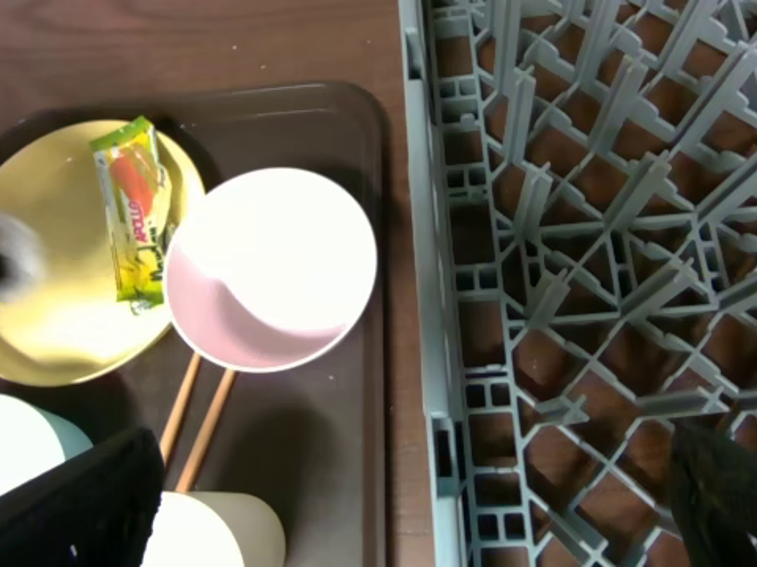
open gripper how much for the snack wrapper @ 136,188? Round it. I'd say 4 centimeters.
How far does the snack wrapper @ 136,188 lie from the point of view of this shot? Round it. Approximately 34 centimeters.
